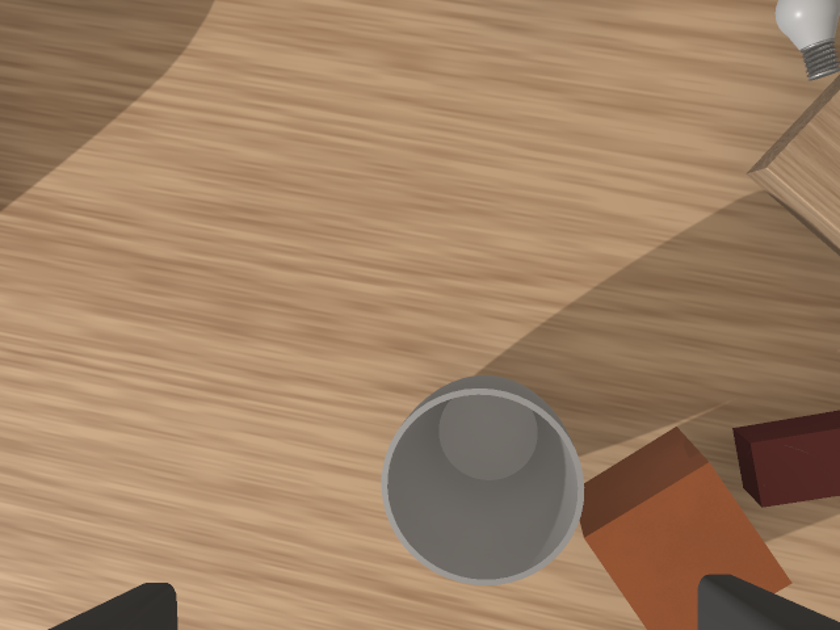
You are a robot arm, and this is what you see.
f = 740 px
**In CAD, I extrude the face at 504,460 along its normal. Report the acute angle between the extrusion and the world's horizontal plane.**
90 deg.

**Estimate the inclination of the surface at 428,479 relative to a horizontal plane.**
79 deg.

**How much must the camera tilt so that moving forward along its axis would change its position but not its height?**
81 deg.

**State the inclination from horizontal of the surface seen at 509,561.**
88 deg.

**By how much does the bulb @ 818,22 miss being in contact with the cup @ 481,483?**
159 millimetres.

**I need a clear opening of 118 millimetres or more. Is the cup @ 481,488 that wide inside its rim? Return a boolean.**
False

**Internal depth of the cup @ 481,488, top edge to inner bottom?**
74 millimetres.

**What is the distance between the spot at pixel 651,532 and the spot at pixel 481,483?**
78 millimetres.

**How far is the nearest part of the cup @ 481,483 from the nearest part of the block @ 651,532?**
12 millimetres.

